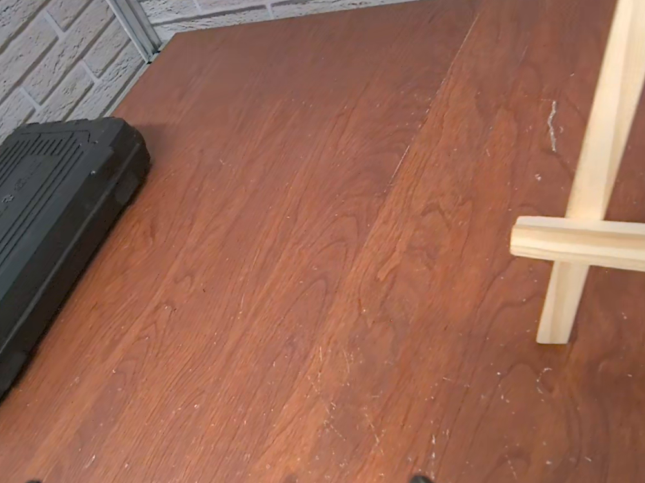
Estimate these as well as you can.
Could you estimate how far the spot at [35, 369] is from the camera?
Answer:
Around 400 mm
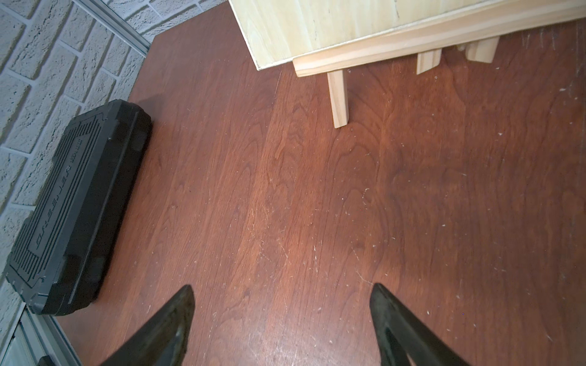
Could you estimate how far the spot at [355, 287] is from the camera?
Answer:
Around 182 mm
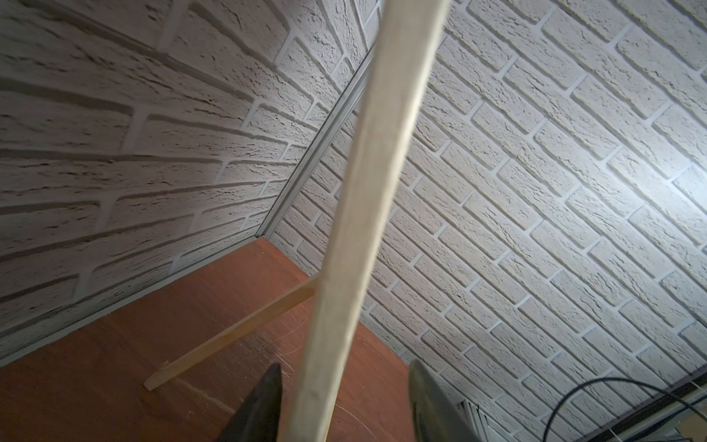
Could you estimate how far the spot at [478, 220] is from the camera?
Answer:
Around 593 mm
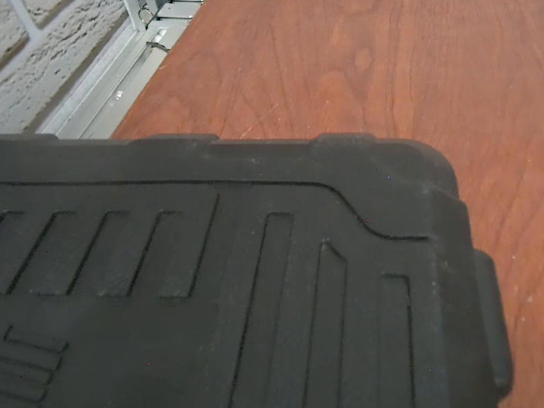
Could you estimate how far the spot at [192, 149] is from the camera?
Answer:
Around 173 mm
